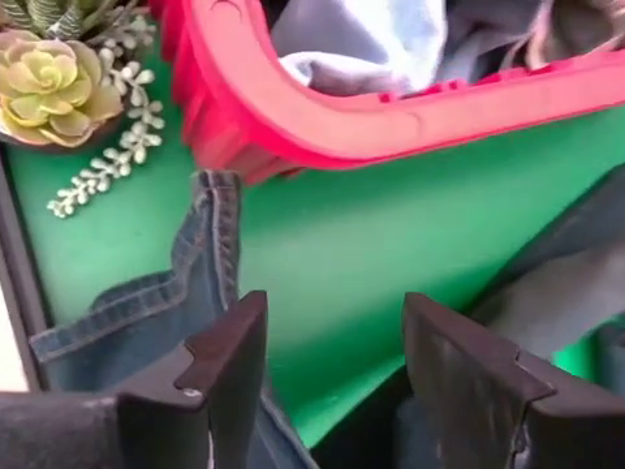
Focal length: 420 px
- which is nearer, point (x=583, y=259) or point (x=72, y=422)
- Point (x=72, y=422).
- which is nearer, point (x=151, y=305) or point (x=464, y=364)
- Point (x=464, y=364).
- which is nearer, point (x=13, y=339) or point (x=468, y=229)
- Point (x=13, y=339).
